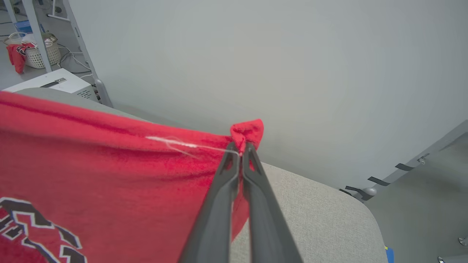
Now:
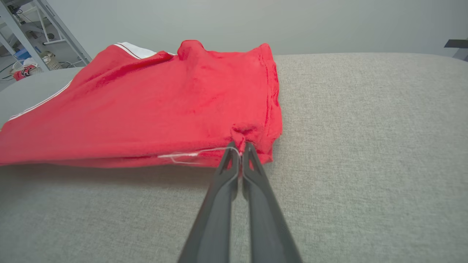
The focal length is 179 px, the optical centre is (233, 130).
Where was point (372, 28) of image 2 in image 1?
[322, 153]
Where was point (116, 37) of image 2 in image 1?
[130, 75]
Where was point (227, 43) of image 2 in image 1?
[219, 119]
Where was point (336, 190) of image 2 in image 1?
out of view
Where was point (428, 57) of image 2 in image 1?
[339, 203]
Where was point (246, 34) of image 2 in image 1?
[235, 120]
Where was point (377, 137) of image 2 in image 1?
out of view
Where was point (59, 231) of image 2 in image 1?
out of view
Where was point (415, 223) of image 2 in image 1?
out of view
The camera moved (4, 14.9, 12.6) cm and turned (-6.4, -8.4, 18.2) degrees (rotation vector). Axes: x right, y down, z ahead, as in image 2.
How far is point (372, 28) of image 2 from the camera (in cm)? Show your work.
Match in image 1: (322, 153)
Lens distortion: too large to triangulate
Depth by eye ≈ 41.2 cm
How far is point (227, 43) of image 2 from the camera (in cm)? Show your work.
Match in image 1: (219, 119)
Lens distortion: small
Without the rotation = (219, 119) rotated by (6.4, 8.4, -18.2) degrees = (239, 100)
Shift in y = 100 - 43 = 57 px
Pixels from centre = 100 - 130 = -30 px
Depth = (focal length × move down - pixels from centre × move ahead) / shift = (179 × 14.9 - (-30) × 12.6) / 57 = (2667.1 - (-378)) / 57 = 3045.1 / 57 = 53.4 cm
